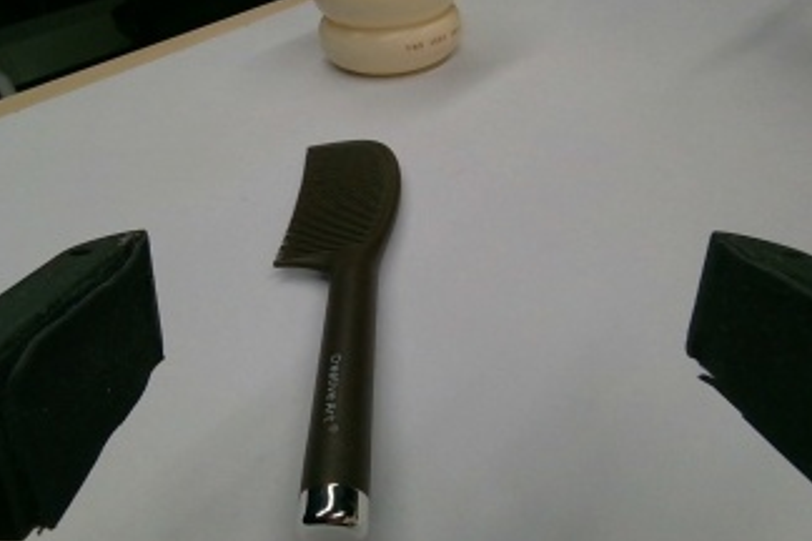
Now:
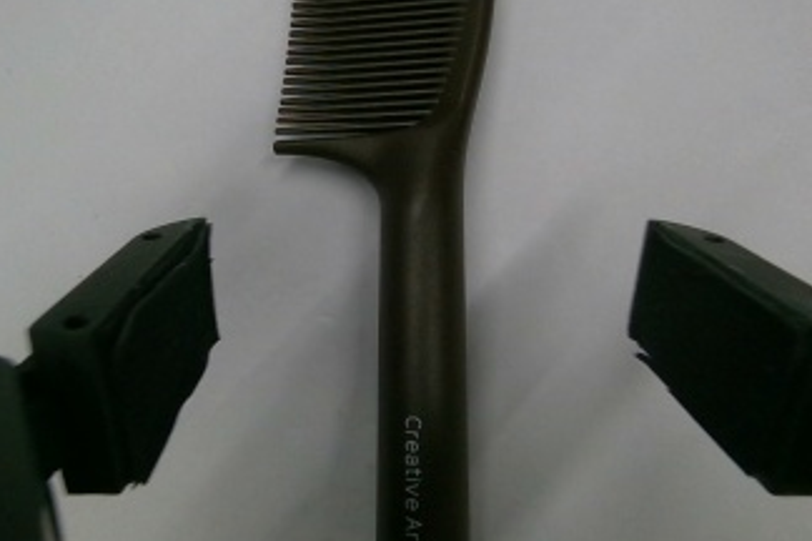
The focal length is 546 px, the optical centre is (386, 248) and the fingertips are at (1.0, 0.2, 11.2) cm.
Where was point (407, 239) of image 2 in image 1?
[341, 288]
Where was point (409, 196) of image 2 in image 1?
[345, 272]
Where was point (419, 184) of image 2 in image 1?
[351, 268]
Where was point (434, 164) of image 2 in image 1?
[361, 259]
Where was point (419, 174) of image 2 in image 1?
[352, 264]
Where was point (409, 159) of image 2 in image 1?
[346, 256]
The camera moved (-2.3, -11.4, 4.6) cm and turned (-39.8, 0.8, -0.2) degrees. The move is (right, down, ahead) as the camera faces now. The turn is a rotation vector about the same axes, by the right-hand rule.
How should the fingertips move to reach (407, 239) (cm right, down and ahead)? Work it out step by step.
In image 1: (341, 288)
Lens distortion: small
With the camera's turn undone = (341, 288) rotated by (39.8, -0.8, 0.2) degrees = (322, -144)
Disparity in y = -144 - 239 = -383 px
Pixels from centre = -144 - 248 = -392 px
Depth = (focal length * move down - pixels from centre * move ahead) / disparity = (546 * (-11.4) - (-392) * 4.6) / (-383) = (-6224.4 - (-1803.2)) / (-383) = -4421.2 / (-383) = 11.5 cm
Right of the camera = (x - centre x) * depth / focal length = (407 - 386) * 11.5 / 546 = 0.4 cm
Down from the camera = (y - centre y) * depth / focal length = (239 - 248) * 11.5 / 546 = -0.2 cm
Offset = (right, down, depth) - fingertips = (0.4, -0.2, 11.5) - (1.0, 0.2, 11.2) = (-0.6, -0.4, 0.3) cm
Between the fingers? yes
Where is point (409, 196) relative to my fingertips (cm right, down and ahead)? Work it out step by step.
In image 1: (345, 272)
Lens distortion: small
With the camera's turn undone = (345, 272) rotated by (39.8, -0.8, 0.2) degrees = (326, -168)
Disparity in y = -168 - 196 = -364 px
Pixels from centre = -168 - 248 = -416 px
Depth = (focal length * move down - pixels from centre * move ahead) / disparity = (546 * (-11.4) - (-416) * 4.6) / (-364) = (-6224.4 - (-1913.6)) / (-364) = -4310.8 / (-364) = 11.8 cm
Right of the camera = (x - centre x) * depth / focal length = (409 - 386) * 11.8 / 546 = 0.5 cm
Down from the camera = (y - centre y) * depth / focal length = (196 - 248) * 11.8 / 546 = -1.1 cm
Offset = (right, down, depth) - fingertips = (0.5, -1.1, 11.8) - (1.0, 0.2, 11.2) = (-0.5, -1.3, 0.6) cm
Between the fingers? maybe
